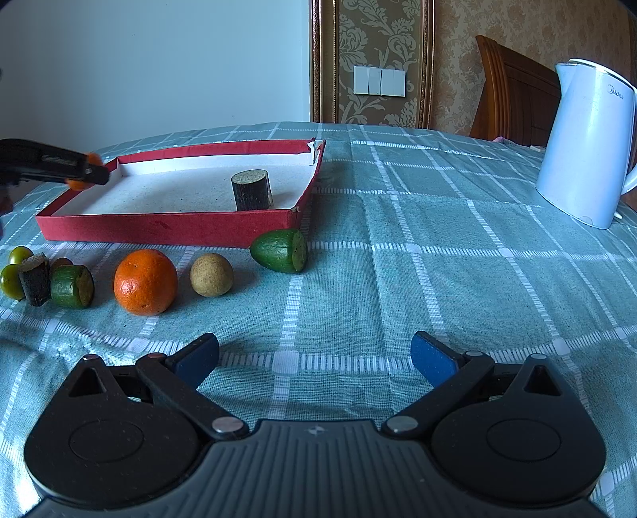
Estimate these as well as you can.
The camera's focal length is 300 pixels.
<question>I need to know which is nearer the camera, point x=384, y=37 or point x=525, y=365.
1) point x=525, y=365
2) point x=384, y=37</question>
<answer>1) point x=525, y=365</answer>
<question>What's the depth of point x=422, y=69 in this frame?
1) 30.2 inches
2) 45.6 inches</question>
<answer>1) 30.2 inches</answer>
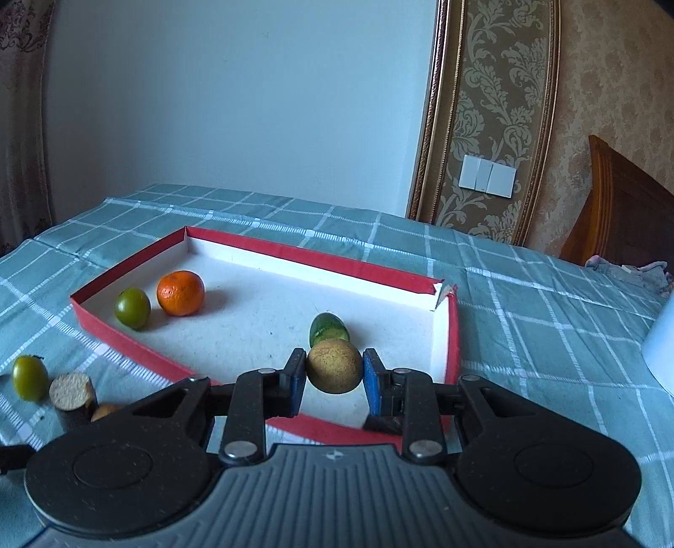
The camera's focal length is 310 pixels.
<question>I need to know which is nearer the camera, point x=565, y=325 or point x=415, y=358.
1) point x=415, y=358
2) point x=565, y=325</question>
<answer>1) point x=415, y=358</answer>
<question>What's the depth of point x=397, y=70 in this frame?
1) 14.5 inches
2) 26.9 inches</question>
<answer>2) 26.9 inches</answer>
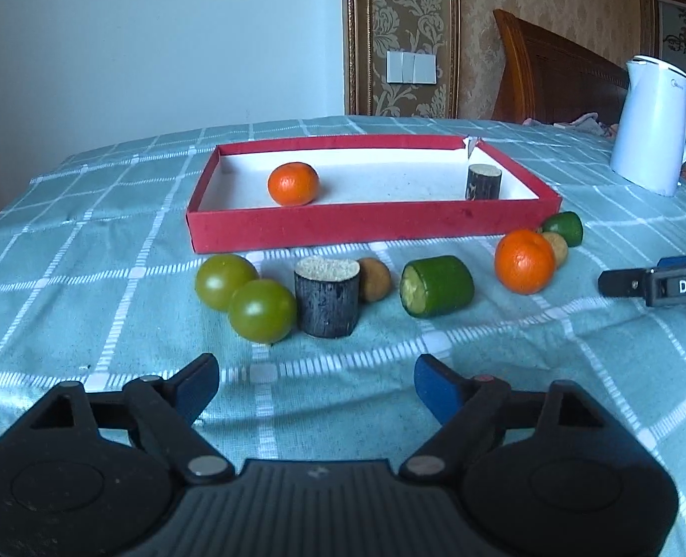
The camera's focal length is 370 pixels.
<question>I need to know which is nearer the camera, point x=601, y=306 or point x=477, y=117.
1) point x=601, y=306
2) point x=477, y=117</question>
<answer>1) point x=601, y=306</answer>
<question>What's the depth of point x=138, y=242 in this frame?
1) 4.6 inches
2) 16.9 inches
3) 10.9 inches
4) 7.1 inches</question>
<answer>3) 10.9 inches</answer>
